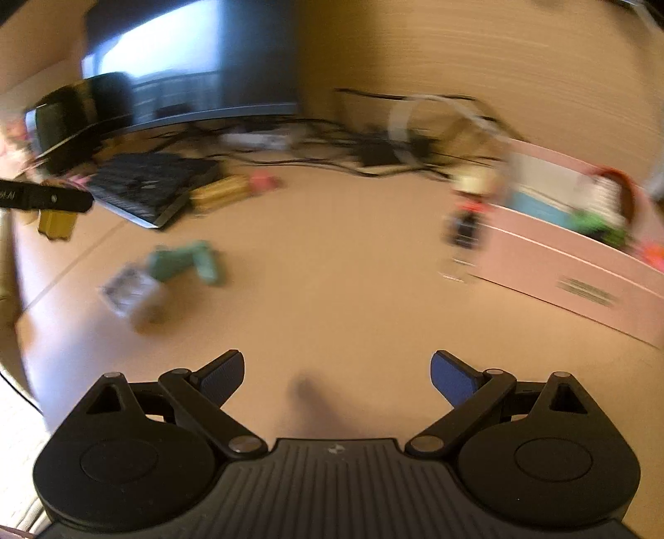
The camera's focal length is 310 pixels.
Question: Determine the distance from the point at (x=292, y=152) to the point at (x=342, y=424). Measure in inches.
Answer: Close to 16.8 in.

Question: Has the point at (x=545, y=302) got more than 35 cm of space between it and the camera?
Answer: nope

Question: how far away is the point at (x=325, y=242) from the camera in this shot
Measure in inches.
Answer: About 11.4 in from the camera.

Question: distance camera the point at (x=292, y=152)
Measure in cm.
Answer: 46.8 cm, roughly.

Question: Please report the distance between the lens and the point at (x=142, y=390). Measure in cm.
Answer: 7.3 cm, roughly.

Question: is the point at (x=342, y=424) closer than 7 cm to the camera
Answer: nope

